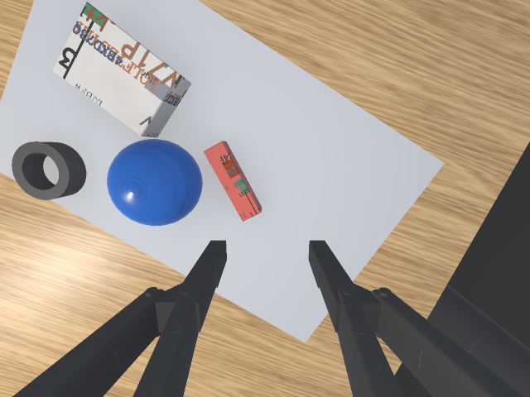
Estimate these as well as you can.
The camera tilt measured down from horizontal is 78°.
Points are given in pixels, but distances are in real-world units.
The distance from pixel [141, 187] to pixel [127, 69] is 93mm.
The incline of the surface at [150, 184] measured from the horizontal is 21°.
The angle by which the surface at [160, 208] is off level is 36°.
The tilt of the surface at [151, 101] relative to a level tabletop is 0°.
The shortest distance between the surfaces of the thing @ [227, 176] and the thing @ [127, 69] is 43mm.
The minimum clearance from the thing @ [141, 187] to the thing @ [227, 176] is 9mm.
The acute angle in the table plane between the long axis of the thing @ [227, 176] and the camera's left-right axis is 62°.
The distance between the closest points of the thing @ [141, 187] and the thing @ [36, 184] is 52mm.
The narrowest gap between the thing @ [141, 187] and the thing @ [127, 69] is 5mm.
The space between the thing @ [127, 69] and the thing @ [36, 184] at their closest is 55mm.
